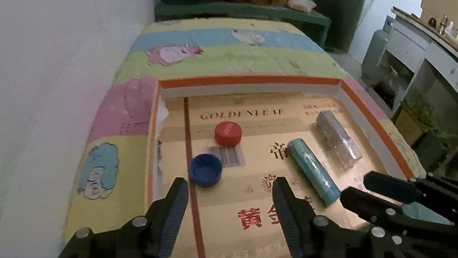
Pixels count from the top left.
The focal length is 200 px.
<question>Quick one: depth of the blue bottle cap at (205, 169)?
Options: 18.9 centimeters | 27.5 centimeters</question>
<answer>18.9 centimeters</answer>
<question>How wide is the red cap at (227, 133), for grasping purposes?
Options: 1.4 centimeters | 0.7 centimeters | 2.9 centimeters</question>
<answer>2.9 centimeters</answer>
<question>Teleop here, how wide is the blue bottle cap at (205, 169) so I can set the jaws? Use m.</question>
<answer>0.030 meters.</answer>
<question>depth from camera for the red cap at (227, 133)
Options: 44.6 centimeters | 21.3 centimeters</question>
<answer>21.3 centimeters</answer>
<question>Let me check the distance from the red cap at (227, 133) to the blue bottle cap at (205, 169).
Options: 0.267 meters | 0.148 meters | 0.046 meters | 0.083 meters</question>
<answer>0.046 meters</answer>
